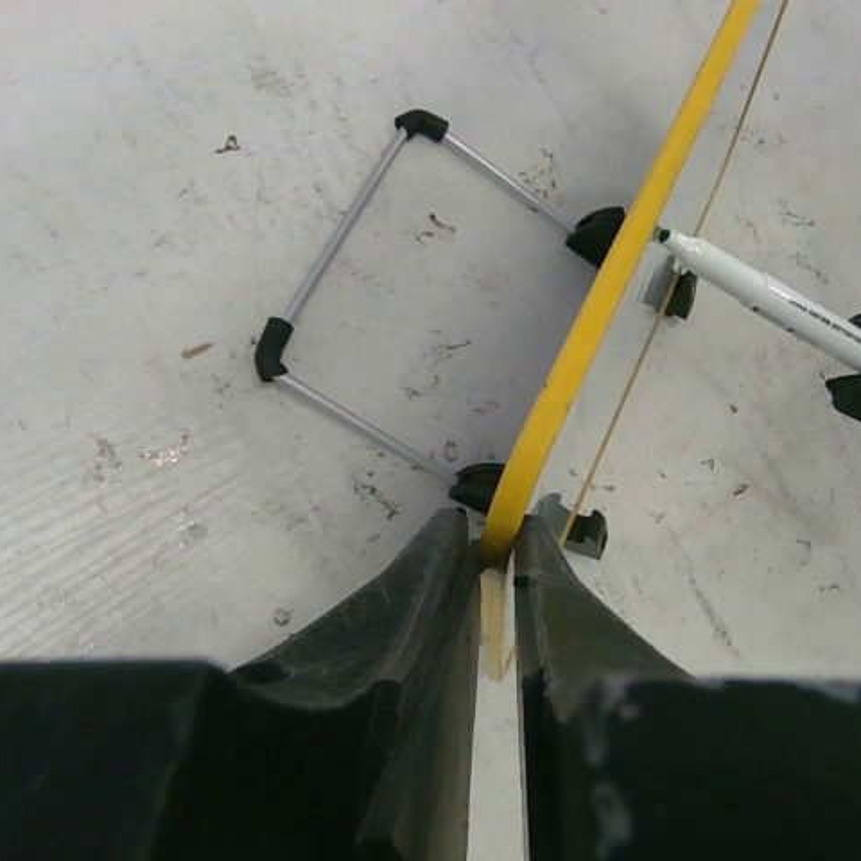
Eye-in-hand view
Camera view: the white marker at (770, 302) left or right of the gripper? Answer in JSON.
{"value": "right"}
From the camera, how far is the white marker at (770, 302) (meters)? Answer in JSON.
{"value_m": 0.202}
